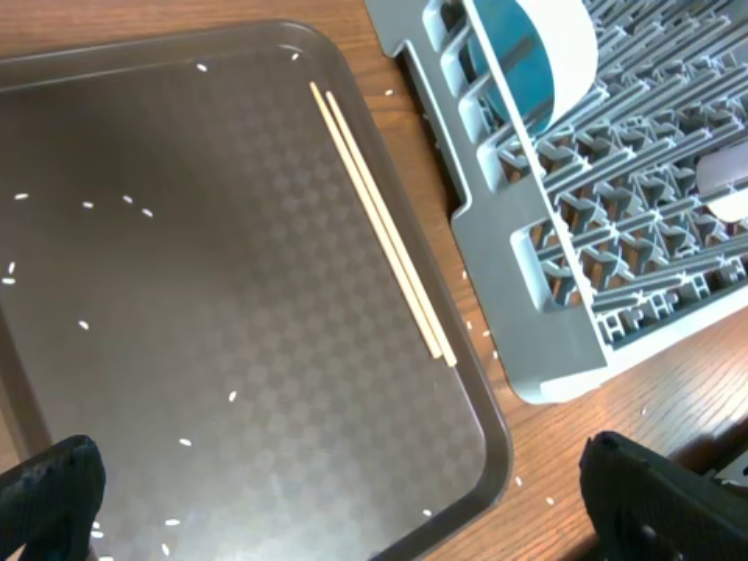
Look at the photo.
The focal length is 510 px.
Looking down the gripper's axis, the fingertips are behind the rack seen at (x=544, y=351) by 24 centimeters.
In the photo, the brown serving tray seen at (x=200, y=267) is found to the left of the gripper.
Compared with the fingertips, the rack sits off to the side by 15 centimeters right.
